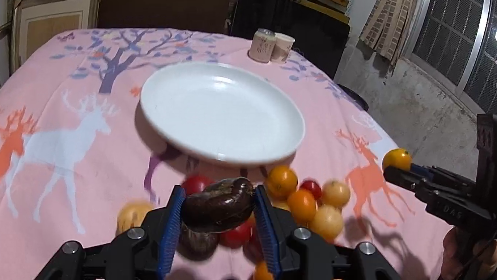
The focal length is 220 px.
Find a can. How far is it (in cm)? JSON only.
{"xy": [264, 37], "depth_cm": 56.7}
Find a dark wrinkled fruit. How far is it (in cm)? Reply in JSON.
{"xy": [224, 204], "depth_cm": 9.9}
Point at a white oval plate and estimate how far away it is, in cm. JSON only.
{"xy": [216, 111], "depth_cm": 35.5}
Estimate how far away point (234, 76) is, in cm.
43.0
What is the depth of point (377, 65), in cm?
131.9
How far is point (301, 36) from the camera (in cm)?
142.9
